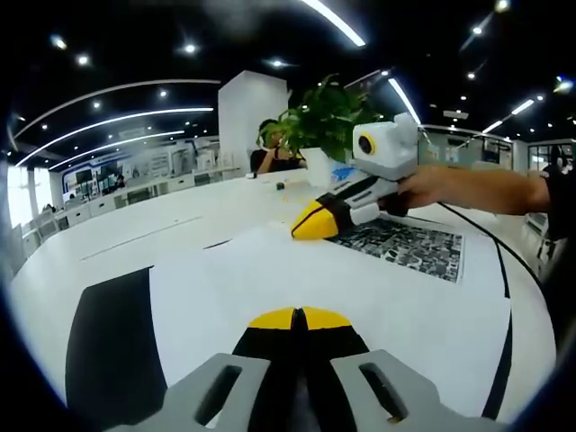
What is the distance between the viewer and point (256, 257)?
19.9cm

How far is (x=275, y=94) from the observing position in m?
3.15

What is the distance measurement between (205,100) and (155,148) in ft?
6.59

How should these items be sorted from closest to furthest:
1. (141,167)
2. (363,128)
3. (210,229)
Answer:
(363,128) < (210,229) < (141,167)

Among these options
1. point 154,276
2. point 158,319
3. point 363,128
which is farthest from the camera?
point 363,128

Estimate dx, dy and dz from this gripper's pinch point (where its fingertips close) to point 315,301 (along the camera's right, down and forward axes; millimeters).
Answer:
(17, 11, 7)

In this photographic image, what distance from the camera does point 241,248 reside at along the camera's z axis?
22.0 cm

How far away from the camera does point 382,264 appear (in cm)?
16.4

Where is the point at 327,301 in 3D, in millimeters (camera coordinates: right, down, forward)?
(23, 61, 131)

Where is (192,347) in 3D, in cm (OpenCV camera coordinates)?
(-6.7, 8.3, 8.8)

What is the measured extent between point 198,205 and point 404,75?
173.94 inches

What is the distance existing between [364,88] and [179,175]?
260.8 centimetres

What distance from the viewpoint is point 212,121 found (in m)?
4.60

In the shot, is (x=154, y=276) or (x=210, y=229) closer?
(x=154, y=276)

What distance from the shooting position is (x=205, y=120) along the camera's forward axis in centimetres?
449.9

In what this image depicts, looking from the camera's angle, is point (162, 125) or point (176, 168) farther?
point (162, 125)

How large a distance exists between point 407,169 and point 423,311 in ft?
0.50

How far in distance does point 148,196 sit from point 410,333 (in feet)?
11.77

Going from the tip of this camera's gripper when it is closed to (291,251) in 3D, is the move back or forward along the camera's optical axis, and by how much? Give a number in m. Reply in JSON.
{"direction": "forward", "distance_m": 0.083}

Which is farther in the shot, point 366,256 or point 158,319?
point 366,256

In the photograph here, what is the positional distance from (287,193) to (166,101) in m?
4.69

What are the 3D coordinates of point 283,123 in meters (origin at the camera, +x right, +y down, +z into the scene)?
(-0.038, -0.283, 0.517)

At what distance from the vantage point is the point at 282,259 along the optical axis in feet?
0.63

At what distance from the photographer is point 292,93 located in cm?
350.4

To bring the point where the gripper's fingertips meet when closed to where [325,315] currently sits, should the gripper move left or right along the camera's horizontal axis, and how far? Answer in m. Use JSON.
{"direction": "right", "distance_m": 0.019}

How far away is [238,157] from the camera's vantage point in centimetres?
313.4

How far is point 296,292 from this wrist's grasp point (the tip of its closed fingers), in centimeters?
2.1
